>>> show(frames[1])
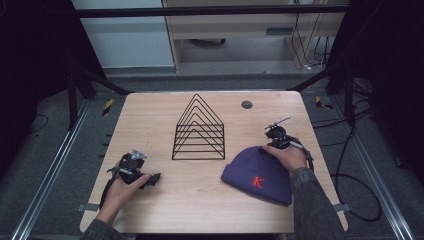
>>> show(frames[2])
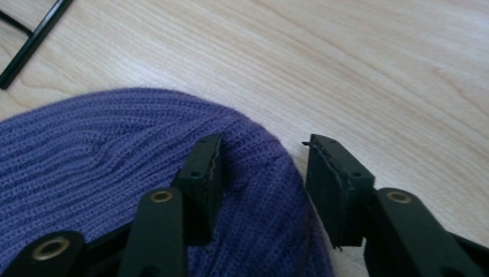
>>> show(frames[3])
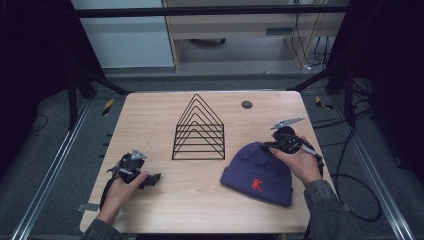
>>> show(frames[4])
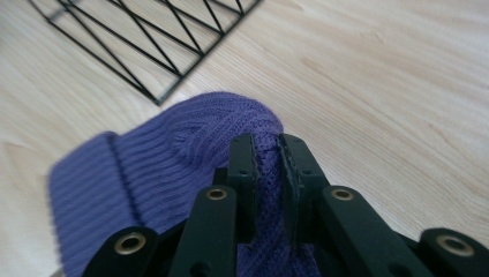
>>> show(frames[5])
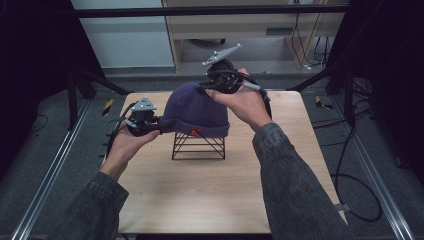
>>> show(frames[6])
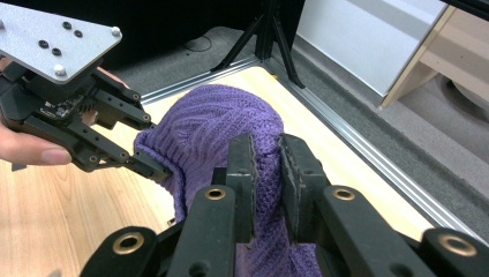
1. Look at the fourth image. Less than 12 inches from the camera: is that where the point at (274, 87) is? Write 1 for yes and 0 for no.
1
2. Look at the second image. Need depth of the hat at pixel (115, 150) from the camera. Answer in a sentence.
The hat at pixel (115, 150) sits 4.0 inches from the camera.
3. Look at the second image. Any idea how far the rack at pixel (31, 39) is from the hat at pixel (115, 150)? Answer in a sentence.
The hat at pixel (115, 150) lies at a distance from the rack at pixel (31, 39) of about 3.9 inches.
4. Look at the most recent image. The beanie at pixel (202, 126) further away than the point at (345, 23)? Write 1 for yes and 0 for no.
0
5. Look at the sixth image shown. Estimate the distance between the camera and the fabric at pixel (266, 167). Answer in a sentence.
The distance between the camera and the fabric at pixel (266, 167) comes out to 3.9 inches.
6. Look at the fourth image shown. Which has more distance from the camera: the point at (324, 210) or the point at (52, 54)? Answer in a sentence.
Of the point at (52, 54) and the point at (324, 210), the one sitting further away is the point at (52, 54).
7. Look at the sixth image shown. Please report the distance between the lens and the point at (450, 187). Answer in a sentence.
In camera coordinates, the point at (450, 187) has a depth of 44.3 inches.
